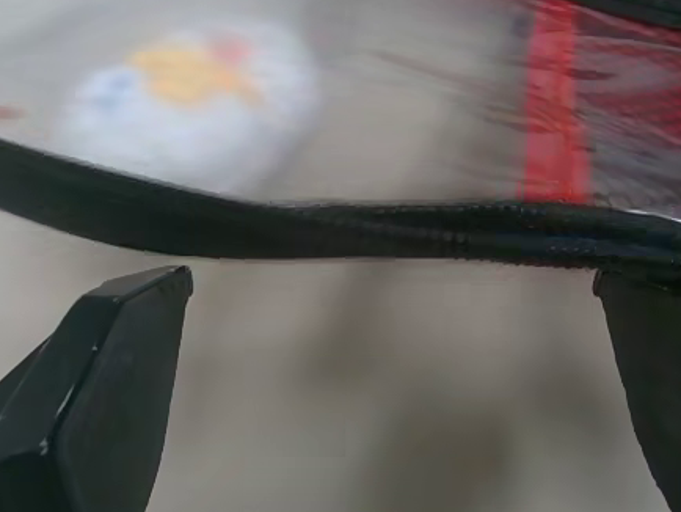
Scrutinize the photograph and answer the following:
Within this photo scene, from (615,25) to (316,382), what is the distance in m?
0.125

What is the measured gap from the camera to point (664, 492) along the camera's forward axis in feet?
0.270

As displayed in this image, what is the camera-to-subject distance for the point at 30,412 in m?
0.062

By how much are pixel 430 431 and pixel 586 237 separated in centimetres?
5.9

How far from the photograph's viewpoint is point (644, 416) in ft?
0.283

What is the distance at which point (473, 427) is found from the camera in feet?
0.395

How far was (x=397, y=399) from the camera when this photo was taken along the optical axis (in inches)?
5.00

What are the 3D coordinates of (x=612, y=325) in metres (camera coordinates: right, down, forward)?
(0.042, 0.011, 0.095)

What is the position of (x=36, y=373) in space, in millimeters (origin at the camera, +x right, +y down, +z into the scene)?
(-32, 12, 66)

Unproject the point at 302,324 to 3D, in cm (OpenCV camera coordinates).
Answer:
(-0.8, 1.5, 14.0)

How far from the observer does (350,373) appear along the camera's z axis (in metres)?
0.132

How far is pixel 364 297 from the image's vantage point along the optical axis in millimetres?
144

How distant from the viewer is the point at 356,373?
0.132 m

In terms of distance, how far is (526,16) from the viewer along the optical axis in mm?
170
